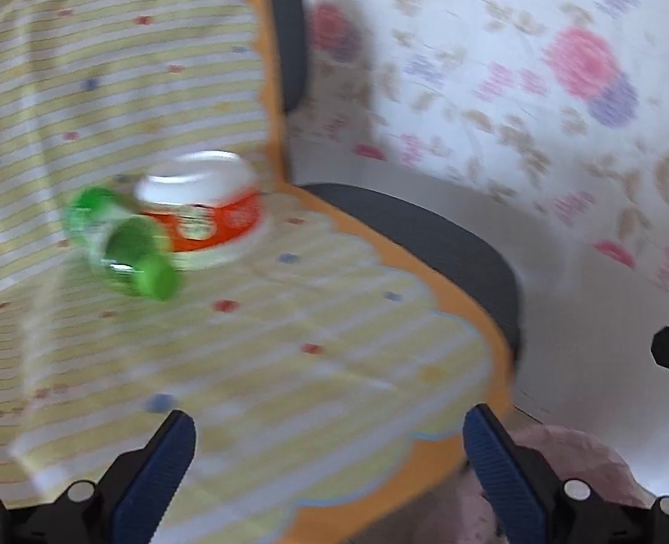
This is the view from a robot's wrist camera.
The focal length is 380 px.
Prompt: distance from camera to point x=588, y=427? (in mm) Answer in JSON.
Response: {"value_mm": 600}

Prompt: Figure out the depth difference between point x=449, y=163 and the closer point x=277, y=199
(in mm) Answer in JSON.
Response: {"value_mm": 185}

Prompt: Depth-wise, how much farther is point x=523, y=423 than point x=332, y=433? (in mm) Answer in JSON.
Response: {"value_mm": 503}

